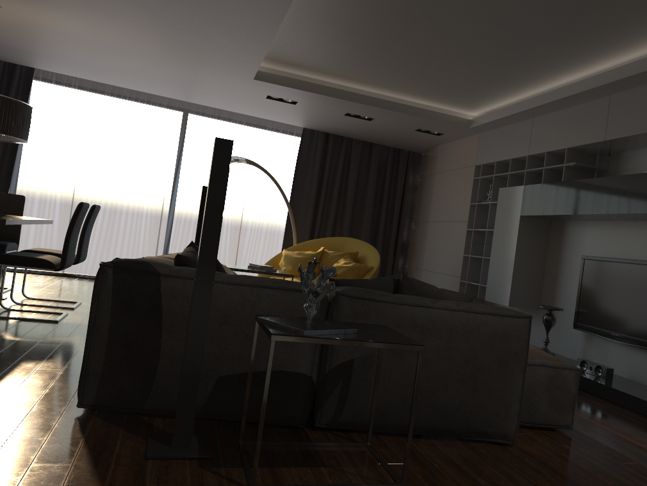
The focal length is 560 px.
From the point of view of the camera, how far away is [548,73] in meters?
4.89

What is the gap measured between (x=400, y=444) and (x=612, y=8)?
305 cm

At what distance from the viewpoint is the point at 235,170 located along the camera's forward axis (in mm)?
8378

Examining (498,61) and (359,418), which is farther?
(498,61)

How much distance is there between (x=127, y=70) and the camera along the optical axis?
650cm

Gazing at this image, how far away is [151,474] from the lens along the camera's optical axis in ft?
6.92

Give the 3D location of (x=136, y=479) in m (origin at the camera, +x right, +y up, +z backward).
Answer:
(-0.65, -0.82, -2.06)

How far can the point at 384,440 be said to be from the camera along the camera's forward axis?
2.72 meters

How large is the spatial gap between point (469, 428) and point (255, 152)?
6383mm

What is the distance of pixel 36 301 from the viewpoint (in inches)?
219

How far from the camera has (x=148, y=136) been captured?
7.99 metres

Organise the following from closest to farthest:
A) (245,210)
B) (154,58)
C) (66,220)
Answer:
(154,58), (66,220), (245,210)

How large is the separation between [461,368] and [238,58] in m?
3.81

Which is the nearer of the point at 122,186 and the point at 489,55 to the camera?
the point at 489,55

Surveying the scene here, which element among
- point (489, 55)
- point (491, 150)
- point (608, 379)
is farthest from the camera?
point (491, 150)

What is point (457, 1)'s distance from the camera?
3.82 meters

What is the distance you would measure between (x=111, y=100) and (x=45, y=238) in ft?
6.54

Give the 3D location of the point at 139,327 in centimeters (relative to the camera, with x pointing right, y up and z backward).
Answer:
(-82, -38, -264)

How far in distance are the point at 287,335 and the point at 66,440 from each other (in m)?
1.03

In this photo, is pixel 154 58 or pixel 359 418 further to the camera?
pixel 154 58

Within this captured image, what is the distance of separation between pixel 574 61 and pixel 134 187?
5851mm

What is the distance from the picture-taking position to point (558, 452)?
9.18 feet

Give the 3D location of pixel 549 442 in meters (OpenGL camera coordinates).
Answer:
(1.21, -1.08, -2.94)
